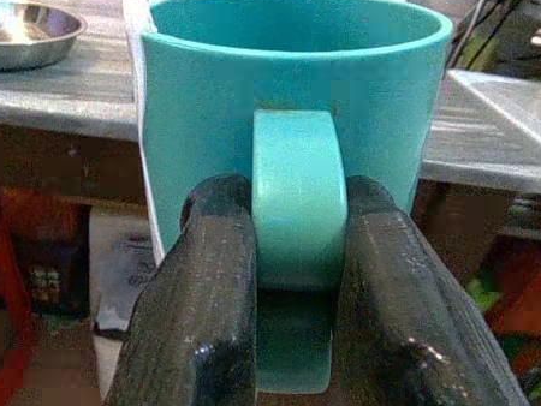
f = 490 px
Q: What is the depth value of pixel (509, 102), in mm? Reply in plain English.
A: Pixel (509, 102) sits 597 millimetres from the camera.
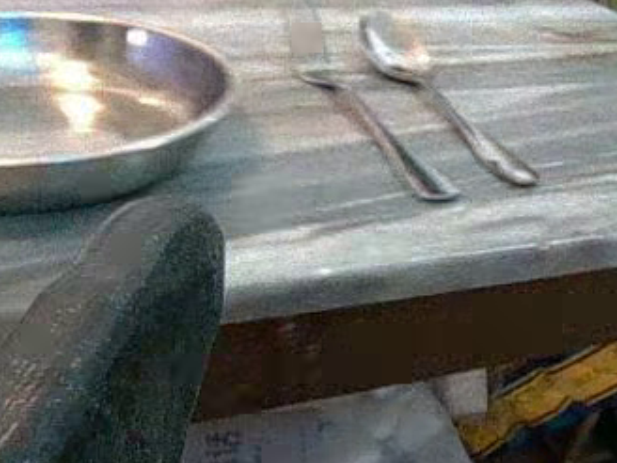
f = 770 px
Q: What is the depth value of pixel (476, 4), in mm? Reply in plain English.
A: Pixel (476, 4) sits 626 millimetres from the camera.
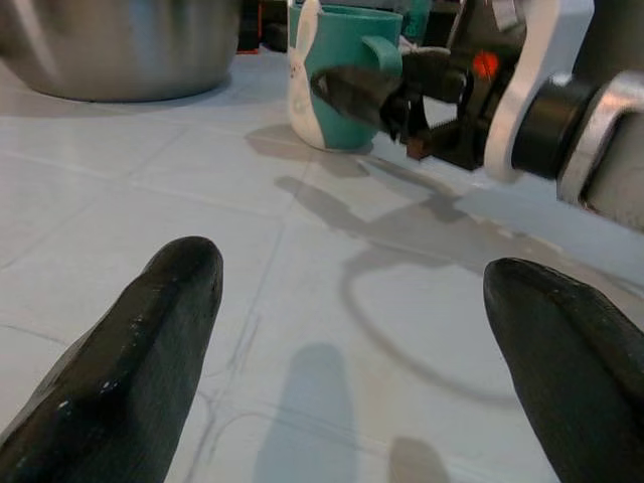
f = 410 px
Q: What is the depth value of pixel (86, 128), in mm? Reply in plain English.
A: Pixel (86, 128) sits 304 millimetres from the camera.
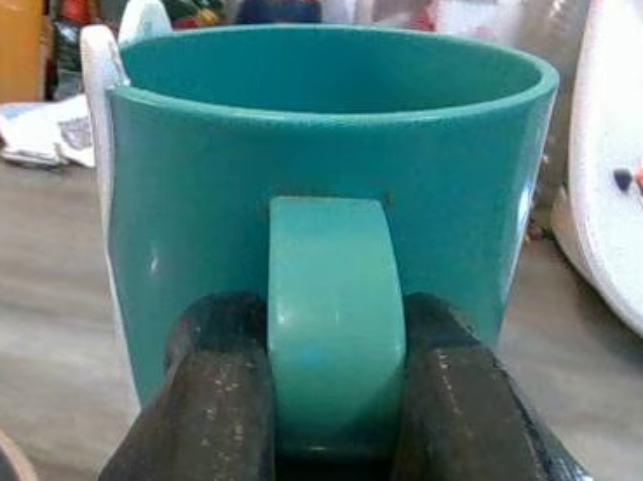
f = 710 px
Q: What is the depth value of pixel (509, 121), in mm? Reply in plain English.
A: Pixel (509, 121) sits 104 millimetres from the camera.
